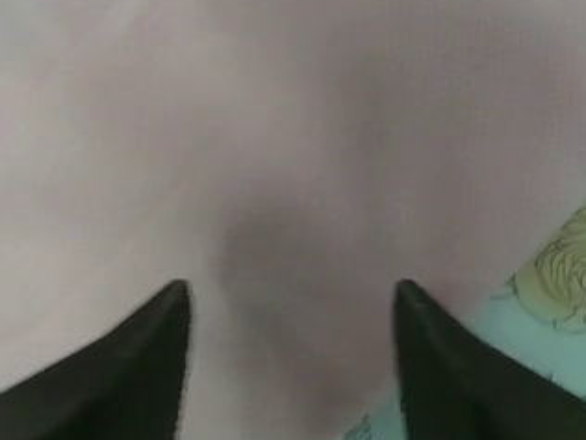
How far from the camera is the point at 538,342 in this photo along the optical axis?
160 mm

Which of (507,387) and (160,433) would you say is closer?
(507,387)

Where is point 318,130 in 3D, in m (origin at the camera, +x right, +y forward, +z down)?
(0.006, 0.160, -0.020)

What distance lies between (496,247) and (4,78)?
0.120m

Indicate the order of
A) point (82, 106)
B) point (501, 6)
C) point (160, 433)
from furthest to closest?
point (82, 106)
point (501, 6)
point (160, 433)

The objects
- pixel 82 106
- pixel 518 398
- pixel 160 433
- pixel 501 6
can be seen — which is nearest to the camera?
pixel 518 398

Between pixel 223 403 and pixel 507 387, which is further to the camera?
pixel 223 403

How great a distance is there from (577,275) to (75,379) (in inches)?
4.28

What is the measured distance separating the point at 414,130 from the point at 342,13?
0.029 meters

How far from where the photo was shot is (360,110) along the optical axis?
158mm

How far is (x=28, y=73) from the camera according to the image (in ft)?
0.559

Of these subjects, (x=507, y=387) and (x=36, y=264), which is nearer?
(x=507, y=387)

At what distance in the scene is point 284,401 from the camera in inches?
6.82

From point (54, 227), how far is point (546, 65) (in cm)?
11.8

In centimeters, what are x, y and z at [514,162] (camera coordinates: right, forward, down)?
(4.7, 15.4, -1.2)

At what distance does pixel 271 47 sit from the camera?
0.522 feet

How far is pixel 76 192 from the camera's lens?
0.569ft

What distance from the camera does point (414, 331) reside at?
4.82 inches

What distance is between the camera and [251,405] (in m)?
0.175

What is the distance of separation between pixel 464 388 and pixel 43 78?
0.125 meters

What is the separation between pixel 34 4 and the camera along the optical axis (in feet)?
0.549

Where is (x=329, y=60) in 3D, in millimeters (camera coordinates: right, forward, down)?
(8, 157, -35)
